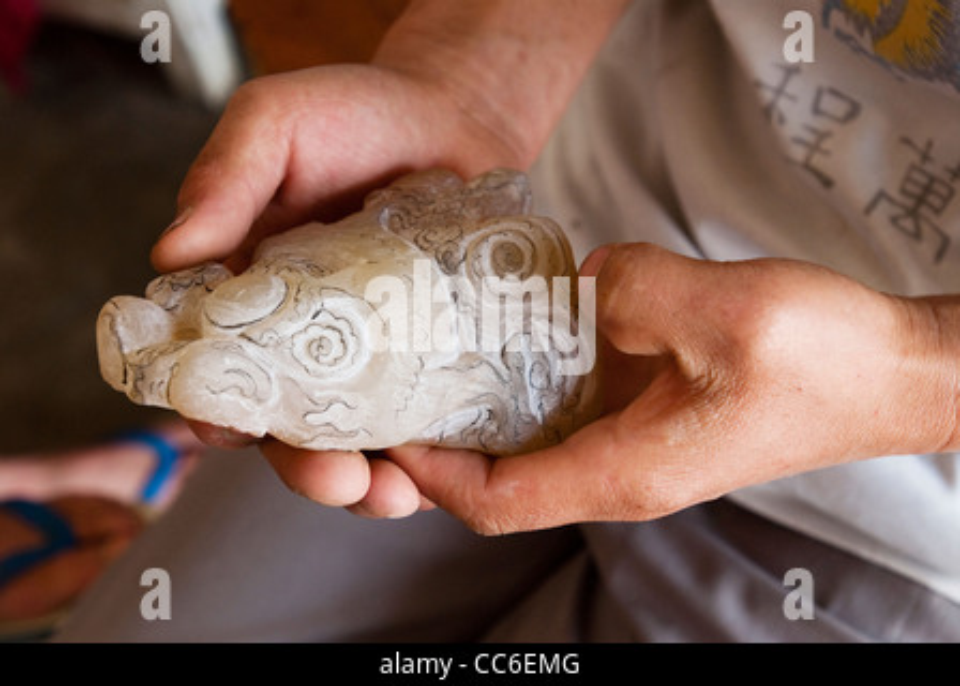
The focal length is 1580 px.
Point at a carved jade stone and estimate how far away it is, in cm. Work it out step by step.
Pixel: (376, 329)
Endpoints: (101, 354), (577, 307)
Size in the image = √((577 − 101)² + (354 − 307)²) = 478 px
Real size ≈ 16.0 cm
Distance = focal length × real size / size in the image = 1580 × 16.0 / 478 = 52.9 cm
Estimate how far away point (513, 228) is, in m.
0.535
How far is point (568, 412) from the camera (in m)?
0.545
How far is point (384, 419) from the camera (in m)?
0.524
